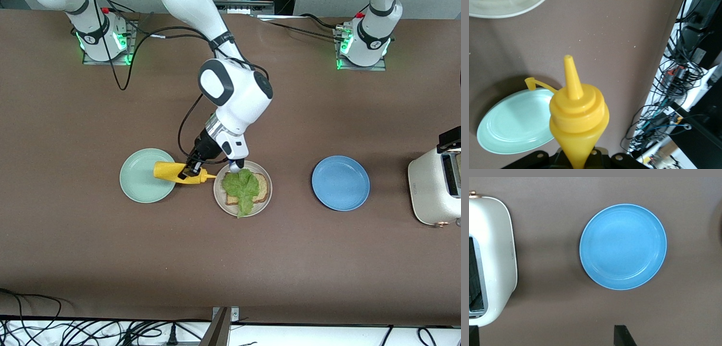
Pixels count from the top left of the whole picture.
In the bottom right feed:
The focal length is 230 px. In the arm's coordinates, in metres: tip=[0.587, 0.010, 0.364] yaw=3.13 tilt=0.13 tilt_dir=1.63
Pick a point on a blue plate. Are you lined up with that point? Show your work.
Blue plate: at (624, 246)
Going straight down, the gripper lands at: (555, 235)
Gap right in the image ≈ 0.158 m
Gap up in the image ≈ -0.029 m
Image right, in the arm's axes = (cos(yaw), sin(yaw)) = (cos(3.13), sin(3.13)) = (-1.000, 0.012)
Image up, in the arm's axes = (-sin(yaw), cos(yaw)) = (-0.012, -1.000)
Move = gap right * image right + gap up * image up = 0.158 * (-1.000, 0.012) + (-0.029) * (-0.012, -1.000) = (-0.158, 0.031) m
Goal = tip + move = (0.587, 0.010) + (-0.158, 0.031) = (0.429, 0.041) m
Length of the move = sqrt((-0.158)^2 + 0.031^2) = 0.161 m
Lined up (within 0.02 m)? 0.161 >= 0.02, so no
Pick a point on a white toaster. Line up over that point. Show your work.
White toaster: at (489, 234)
Going straight down, the gripper lands at: (555, 235)
Gap right in the image ≈ -0.104 m
Gap up in the image ≈ 0.033 m
Image right, in the arm's axes = (cos(yaw), sin(yaw)) = (cos(3.13), sin(3.13)) = (-1.000, 0.012)
Image up, in the arm's axes = (-sin(yaw), cos(yaw)) = (-0.012, -1.000)
Move = gap right * image right + gap up * image up = -0.104 * (-1.000, 0.012) + 0.033 * (-0.012, -1.000) = (0.104, -0.034) m
Goal = tip + move = (0.587, 0.010) + (0.104, -0.034) = (0.691, -0.024) m
Length of the move = sqrt(0.104^2 + (-0.034)^2) = 0.109 m
Lined up before the move (within 0.02 m)? 0.109 >= 0.02, so no
